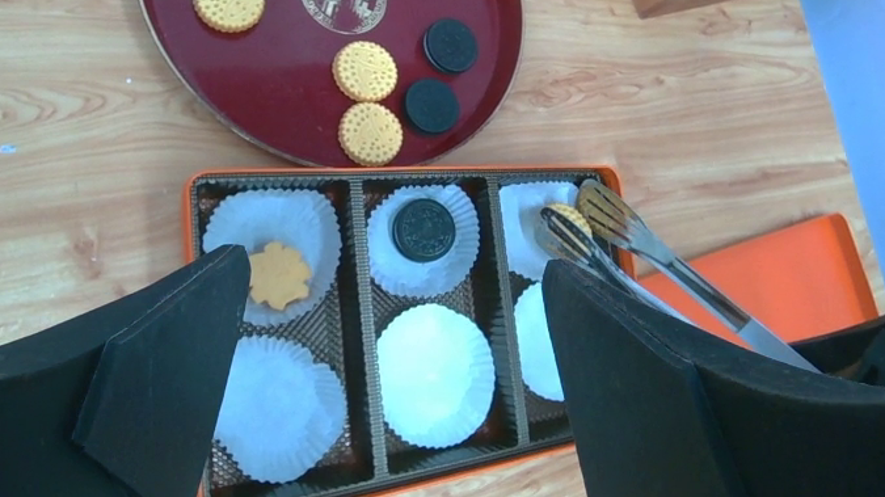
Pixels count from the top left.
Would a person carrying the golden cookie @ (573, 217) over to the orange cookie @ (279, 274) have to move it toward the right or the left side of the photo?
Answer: Left
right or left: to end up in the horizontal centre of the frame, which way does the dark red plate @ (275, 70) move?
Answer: Right
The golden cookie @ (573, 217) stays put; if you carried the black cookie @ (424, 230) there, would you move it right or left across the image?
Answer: Right
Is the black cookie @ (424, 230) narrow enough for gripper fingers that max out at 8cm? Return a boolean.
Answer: True
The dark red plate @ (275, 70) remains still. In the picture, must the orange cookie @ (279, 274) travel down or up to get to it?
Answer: Up
